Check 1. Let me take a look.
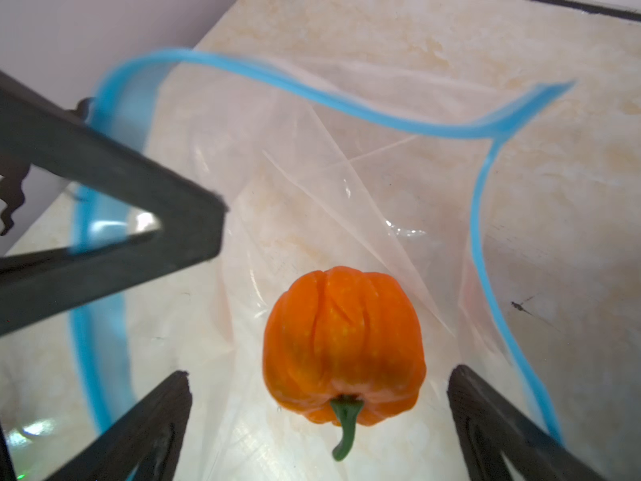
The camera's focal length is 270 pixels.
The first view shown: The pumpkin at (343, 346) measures 0.068 m across.
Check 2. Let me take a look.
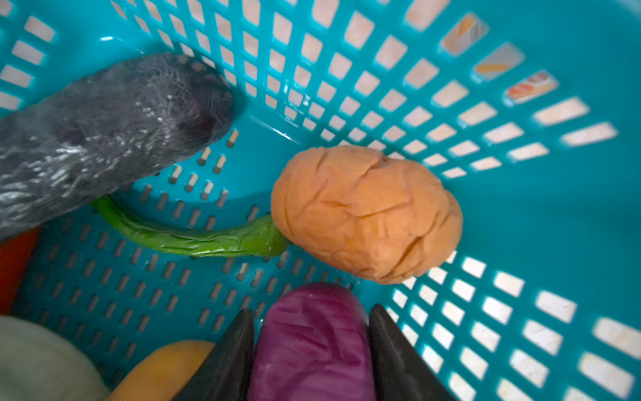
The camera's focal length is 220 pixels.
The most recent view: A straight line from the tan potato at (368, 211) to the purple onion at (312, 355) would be 0.046 m long.
